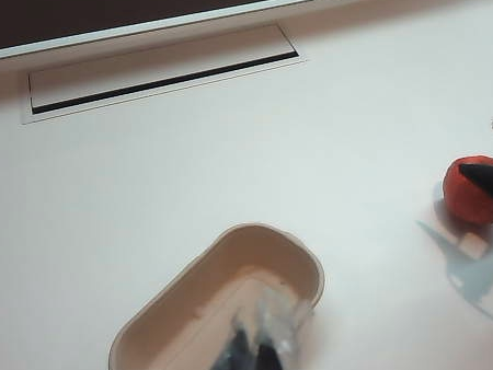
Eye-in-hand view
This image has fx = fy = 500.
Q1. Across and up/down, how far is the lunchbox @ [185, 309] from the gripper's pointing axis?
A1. 3.8in left and 10.5in down

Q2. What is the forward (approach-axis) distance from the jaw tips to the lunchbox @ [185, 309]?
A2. 10.3in

